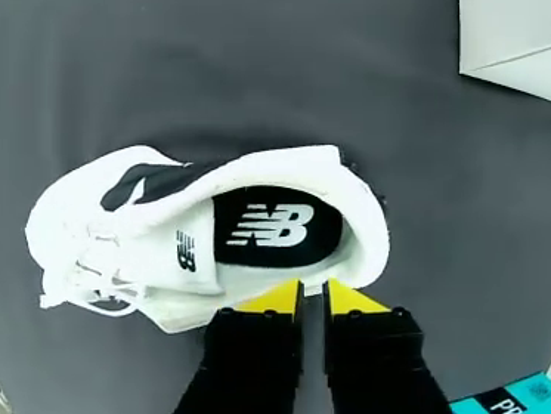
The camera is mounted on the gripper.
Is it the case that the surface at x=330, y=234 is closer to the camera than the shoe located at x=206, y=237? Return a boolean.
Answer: false
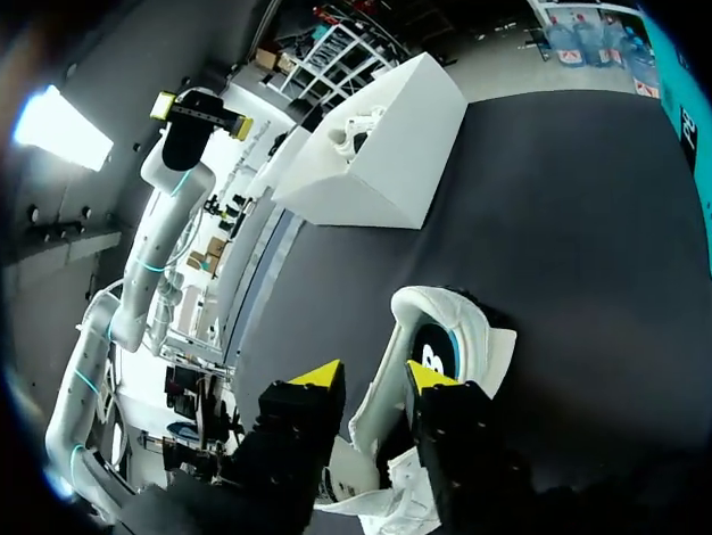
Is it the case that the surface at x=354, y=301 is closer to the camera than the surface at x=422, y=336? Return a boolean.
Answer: false
